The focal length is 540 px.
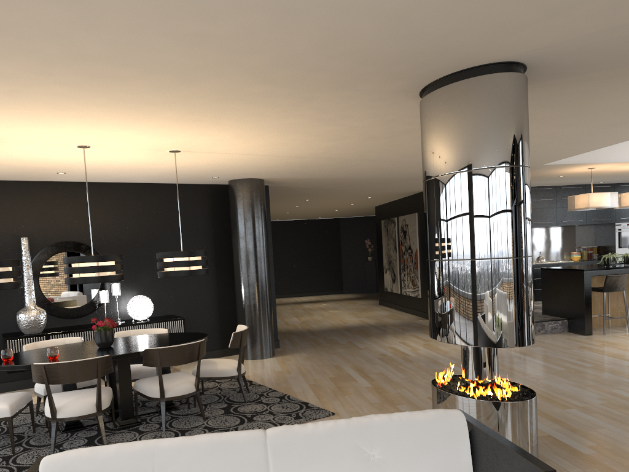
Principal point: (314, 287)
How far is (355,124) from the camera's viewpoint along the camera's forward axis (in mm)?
4969

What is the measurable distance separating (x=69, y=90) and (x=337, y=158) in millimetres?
3784

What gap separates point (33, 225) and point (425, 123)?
18.3 ft

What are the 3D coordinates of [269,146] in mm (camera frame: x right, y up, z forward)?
(-474, 1505, 5772)

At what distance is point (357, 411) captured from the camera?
17.6 feet

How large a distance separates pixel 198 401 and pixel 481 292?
297 cm

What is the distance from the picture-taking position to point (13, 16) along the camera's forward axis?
2458 mm

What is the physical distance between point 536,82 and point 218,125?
2559 mm

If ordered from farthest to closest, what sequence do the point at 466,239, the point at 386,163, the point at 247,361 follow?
1. the point at 247,361
2. the point at 386,163
3. the point at 466,239

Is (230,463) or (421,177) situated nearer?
(230,463)

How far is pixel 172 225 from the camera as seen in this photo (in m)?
8.16

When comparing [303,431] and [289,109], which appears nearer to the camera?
[303,431]

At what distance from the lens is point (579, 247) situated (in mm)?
12802

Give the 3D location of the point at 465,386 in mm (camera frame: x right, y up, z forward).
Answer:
(1093, -716, 3929)

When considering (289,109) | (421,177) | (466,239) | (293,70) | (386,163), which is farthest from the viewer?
(421,177)

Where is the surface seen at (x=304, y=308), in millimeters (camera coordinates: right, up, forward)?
(-270, -574, 15401)

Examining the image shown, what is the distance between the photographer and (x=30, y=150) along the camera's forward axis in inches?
209

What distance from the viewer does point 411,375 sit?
264 inches

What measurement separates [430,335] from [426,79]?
6.04ft

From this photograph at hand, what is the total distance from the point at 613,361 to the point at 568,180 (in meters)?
5.45

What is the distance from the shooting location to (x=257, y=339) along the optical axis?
27.0 feet

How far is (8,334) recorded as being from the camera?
686 cm

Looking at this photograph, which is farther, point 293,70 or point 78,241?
point 78,241
